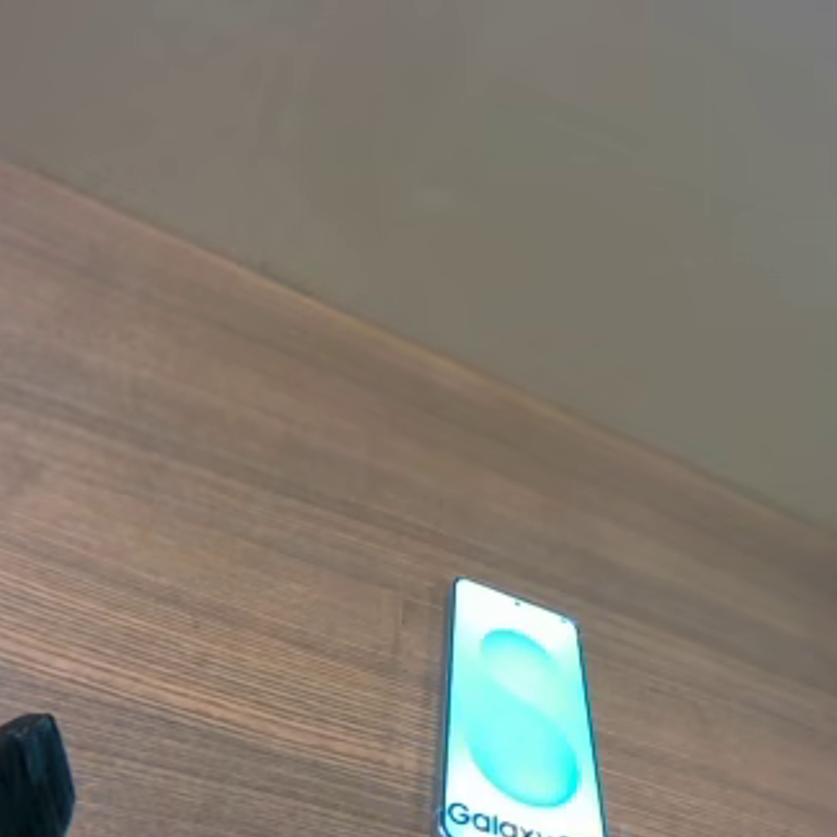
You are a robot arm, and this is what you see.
The approach depth from the fingertips to the phone is about 15.6 centimetres.
The phone is positioned to the gripper's right.
